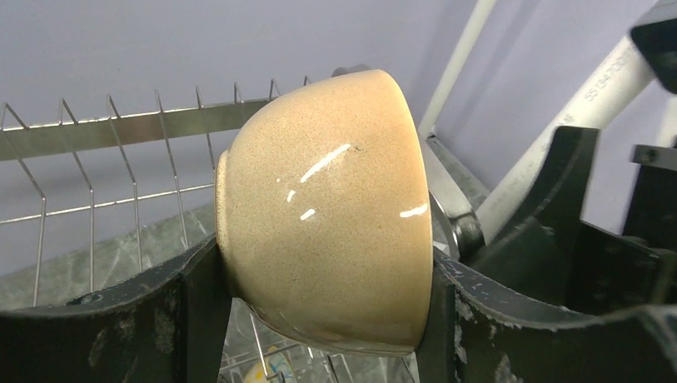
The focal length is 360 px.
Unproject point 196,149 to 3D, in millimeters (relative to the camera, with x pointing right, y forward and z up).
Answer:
(-232, 586, 69)

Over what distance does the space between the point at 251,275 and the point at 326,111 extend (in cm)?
5.2

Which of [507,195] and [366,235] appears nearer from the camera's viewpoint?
[366,235]

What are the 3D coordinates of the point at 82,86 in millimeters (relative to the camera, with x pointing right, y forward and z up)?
(-301, 417, 124)

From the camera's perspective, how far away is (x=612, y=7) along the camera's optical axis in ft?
1.785

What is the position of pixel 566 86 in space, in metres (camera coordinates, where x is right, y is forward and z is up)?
(0.406, 0.635, 0.187)

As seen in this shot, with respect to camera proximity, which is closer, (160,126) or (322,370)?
(160,126)

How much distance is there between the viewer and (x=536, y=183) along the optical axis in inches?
7.45

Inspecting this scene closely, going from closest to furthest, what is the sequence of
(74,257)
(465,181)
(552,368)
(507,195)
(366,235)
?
(552,368) < (366,235) < (507,195) < (74,257) < (465,181)

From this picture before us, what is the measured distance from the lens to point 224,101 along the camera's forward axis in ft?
1.768

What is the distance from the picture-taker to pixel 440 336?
0.091 m

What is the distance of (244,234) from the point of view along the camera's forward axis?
0.338 feet

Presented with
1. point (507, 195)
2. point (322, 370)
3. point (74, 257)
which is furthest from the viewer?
point (74, 257)

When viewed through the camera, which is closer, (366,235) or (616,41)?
(366,235)

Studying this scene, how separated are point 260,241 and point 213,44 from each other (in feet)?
1.453

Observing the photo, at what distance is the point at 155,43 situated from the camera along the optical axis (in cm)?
42.7

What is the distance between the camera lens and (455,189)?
20.5 cm

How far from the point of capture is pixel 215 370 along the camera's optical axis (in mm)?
111

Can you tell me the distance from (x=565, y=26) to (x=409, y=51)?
0.863 ft

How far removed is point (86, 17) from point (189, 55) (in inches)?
4.51

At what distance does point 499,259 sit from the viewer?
7.07 inches

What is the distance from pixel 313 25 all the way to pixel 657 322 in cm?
56.2

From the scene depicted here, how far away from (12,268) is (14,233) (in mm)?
68
